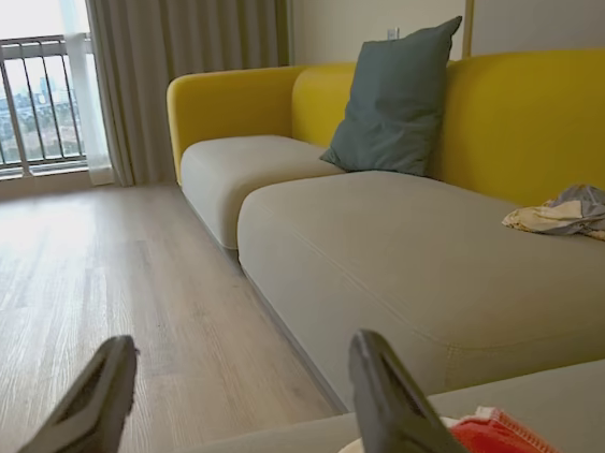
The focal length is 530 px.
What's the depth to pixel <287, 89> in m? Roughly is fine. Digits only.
2.7

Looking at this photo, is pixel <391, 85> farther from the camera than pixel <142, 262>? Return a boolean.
False

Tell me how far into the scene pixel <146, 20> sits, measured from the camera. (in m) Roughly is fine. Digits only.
3.2

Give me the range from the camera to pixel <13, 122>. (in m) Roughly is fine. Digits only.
3.3

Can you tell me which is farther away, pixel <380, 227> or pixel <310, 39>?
pixel <310, 39>

